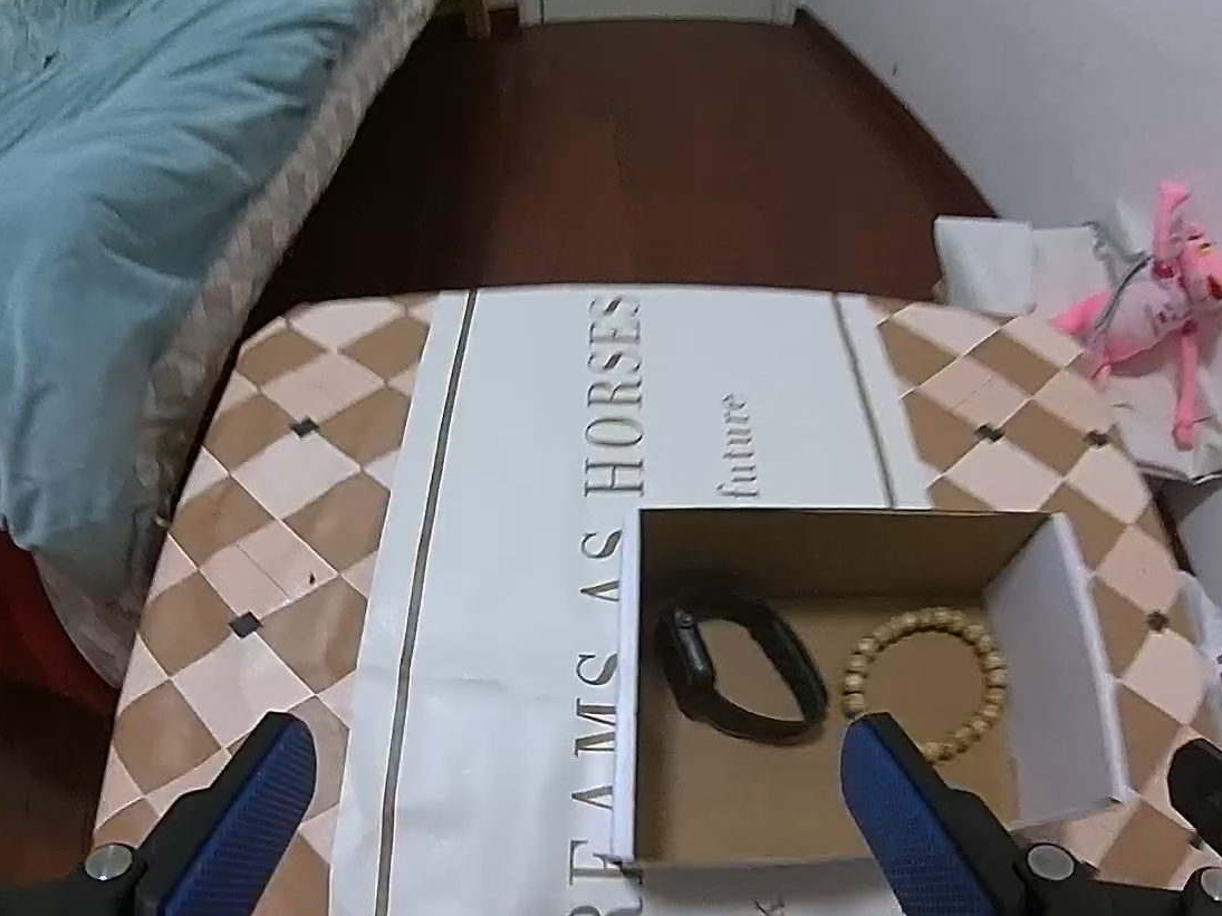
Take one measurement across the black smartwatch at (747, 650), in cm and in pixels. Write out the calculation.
Real size ≈ 5.4 cm
Edges: (718, 729), (764, 604)
Size in pixels = √((764 − 718)² + (729 − 604)²) = 133 px
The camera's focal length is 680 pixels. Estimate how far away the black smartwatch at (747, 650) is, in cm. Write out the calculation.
Distance = focal length × real size ÷ size in pixels = 680 × 5.4 ÷ 133 = 27.6 cm
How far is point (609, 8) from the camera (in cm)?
182.3
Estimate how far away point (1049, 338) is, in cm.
37.5
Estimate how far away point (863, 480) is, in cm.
32.4
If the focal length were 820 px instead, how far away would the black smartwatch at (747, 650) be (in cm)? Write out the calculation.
Distance = focal length × real size ÷ size in pixels = 820 × 5.4 ÷ 133 = 33.3 cm
